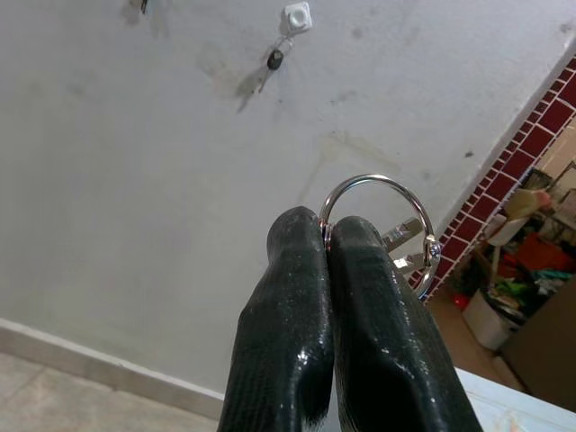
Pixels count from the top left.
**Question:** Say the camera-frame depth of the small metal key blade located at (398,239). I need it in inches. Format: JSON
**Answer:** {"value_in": 4.2}

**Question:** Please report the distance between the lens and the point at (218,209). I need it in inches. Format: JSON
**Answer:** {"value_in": 31.2}

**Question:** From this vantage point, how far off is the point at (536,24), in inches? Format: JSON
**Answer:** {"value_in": 25.9}

